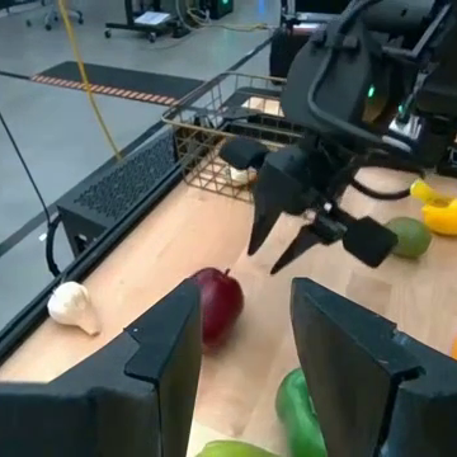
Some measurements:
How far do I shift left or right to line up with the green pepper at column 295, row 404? 5.5cm right to line up with the green pepper at column 295, row 404.
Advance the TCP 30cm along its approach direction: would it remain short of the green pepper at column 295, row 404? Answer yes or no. no
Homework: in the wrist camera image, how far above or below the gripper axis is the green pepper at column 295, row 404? 17.4cm down relative to the gripper axis.
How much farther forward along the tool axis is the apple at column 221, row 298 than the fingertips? Roughly 27.8cm ahead of the tips.
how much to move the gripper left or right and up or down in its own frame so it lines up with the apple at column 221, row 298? The sideways and vertical offset from the gripper's axis to the apple at column 221, row 298 is 0.2cm right and 15.3cm down.
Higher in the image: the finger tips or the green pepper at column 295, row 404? In the image, the finger tips appear higher than the green pepper at column 295, row 404.
